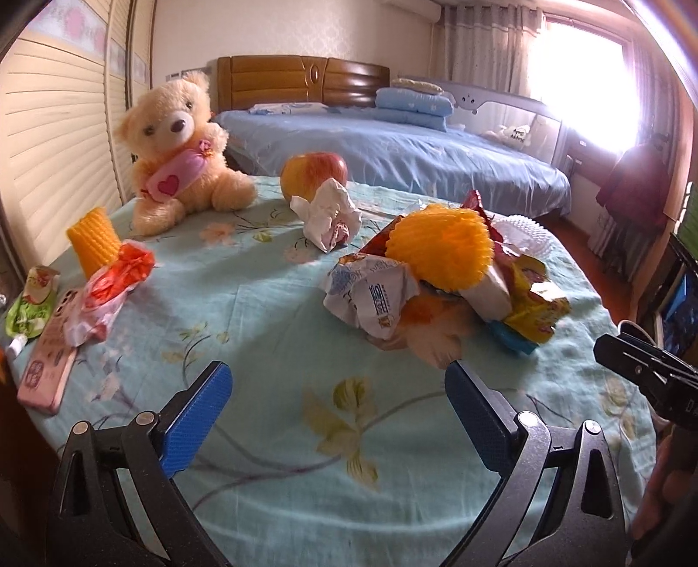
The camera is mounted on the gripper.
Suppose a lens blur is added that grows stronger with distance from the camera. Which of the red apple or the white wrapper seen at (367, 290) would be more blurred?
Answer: The red apple
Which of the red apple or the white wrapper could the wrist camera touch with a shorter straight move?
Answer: The white wrapper
